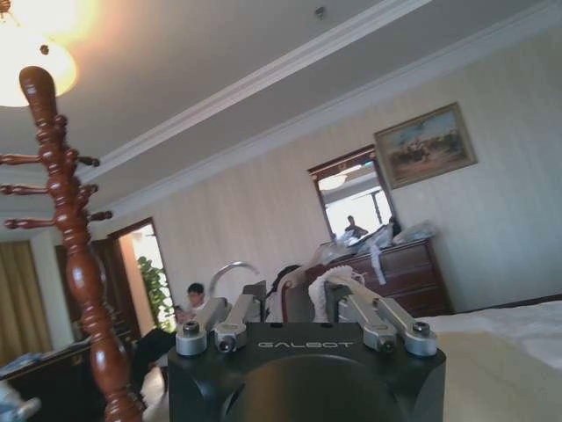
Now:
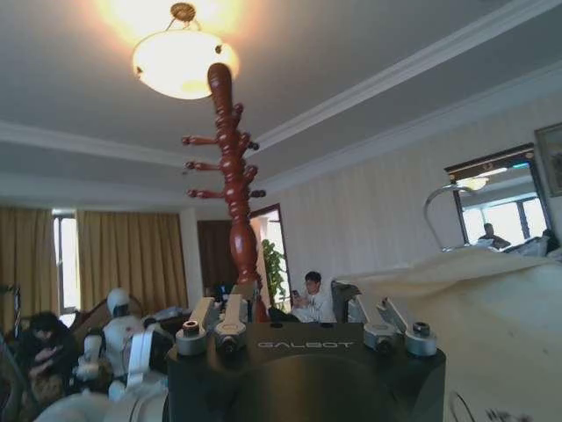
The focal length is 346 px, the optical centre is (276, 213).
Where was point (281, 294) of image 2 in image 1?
[166, 312]
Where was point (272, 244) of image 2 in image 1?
[149, 261]
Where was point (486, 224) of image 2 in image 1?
[349, 217]
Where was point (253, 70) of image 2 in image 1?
[100, 75]
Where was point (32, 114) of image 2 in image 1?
out of view
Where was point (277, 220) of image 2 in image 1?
[152, 234]
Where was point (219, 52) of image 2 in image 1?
[45, 52]
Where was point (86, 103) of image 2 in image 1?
out of view
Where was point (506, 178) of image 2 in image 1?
[361, 175]
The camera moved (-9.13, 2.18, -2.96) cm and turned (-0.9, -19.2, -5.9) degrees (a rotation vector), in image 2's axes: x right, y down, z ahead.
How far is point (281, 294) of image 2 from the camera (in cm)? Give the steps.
Match in image 1: (166, 312)
Lens distortion: small
Corrected for the turn = (166, 312) rotated by (0.9, 19.2, 5.9) degrees = (277, 296)
Disparity in x = 277 − 281 = -4 px, too small to triangulate
Estimated depth ≈ 542.6 cm
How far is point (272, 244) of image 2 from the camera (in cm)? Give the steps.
Match in image 1: (149, 261)
Lens distortion: small
Corrected for the turn = (149, 261) rotated by (0.9, 19.2, 5.9) degrees = (267, 246)
Disparity in x = 267 − 272 = -5 px, too small to triangulate
Estimated depth ≈ 534.6 cm
